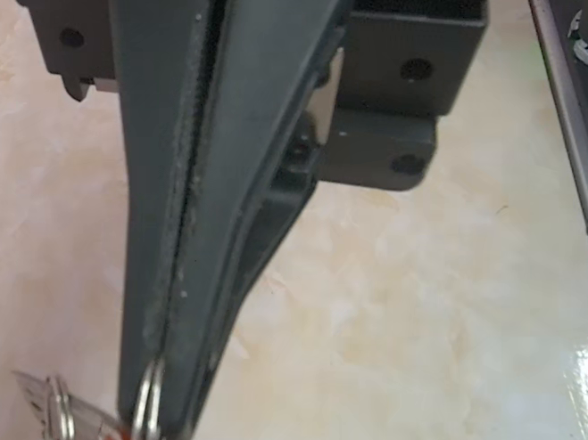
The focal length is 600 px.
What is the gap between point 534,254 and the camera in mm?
398

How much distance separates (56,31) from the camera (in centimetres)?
12.8

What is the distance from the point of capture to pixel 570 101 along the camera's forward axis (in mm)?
453

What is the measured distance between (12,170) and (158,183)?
1.419 feet

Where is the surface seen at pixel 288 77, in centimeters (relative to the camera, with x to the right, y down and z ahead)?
(-0.2, -2.2, 10.1)

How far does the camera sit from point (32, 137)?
19.25 inches

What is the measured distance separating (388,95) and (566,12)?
39.9 centimetres

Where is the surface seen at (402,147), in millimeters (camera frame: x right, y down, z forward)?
(23, -17, 151)

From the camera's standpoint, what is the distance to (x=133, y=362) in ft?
0.30

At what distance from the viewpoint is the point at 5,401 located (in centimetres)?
36.2

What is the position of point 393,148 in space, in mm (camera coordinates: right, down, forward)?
(21, -16, 151)

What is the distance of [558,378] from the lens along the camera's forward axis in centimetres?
35.9

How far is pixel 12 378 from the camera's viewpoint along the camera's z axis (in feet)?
1.21

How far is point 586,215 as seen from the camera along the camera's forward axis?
411 mm
